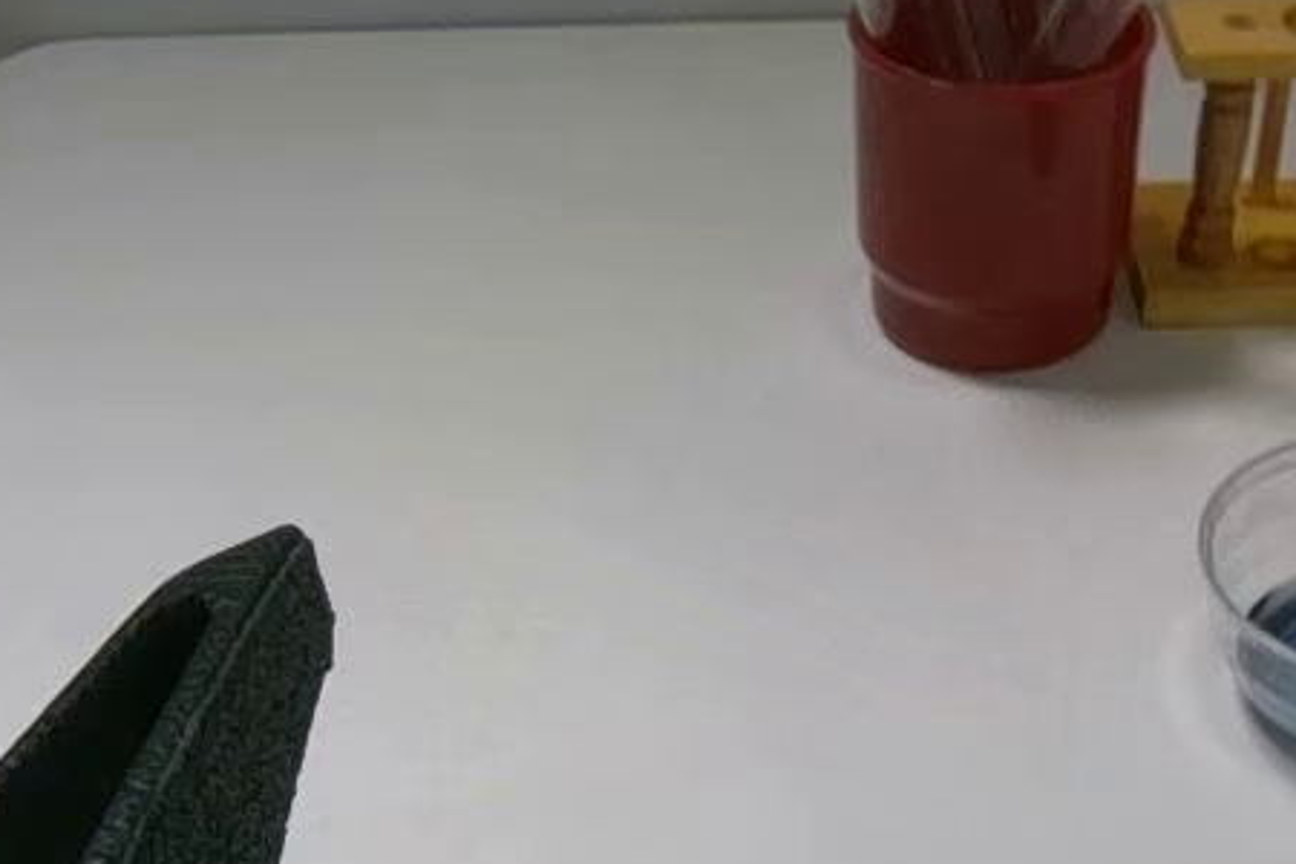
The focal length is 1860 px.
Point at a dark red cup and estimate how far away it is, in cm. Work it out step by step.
Position in the image: (989, 154)
Edge pixels: (859, 167), (1133, 167)
Size in the image = 1133 - 859 = 274 px
Actual size ≈ 7.4 cm
Depth = focal length * actual size / size in the image = 1860 * 7.4 / 274 = 50.2 cm
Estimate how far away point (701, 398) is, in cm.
49.8
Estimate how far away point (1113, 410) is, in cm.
49.7
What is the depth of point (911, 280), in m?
0.52
